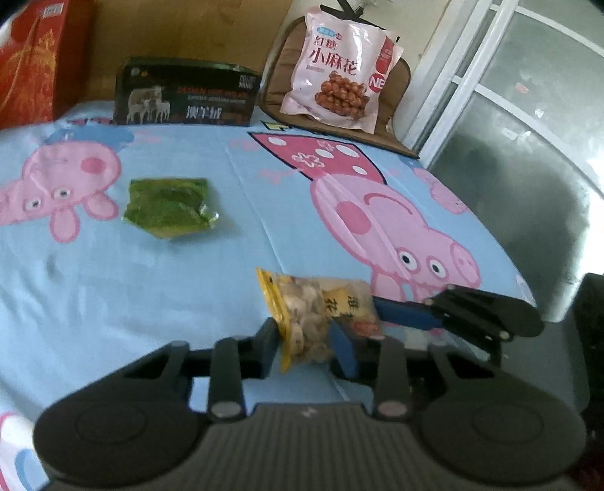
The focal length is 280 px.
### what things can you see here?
a green packet, a yellow and clear snack packet, a pink and white snack bag, a black box, a red box or bag and a blue cartoon pig tablecloth.

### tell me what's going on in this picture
a black gripper is reaching toward a small snack packet on a table covered with a blue cartoon pig cloth, with other packages further back.

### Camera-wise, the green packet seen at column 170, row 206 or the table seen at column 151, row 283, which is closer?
table

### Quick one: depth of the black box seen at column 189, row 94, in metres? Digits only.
0.294

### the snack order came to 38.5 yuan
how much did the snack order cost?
38.5 yuan

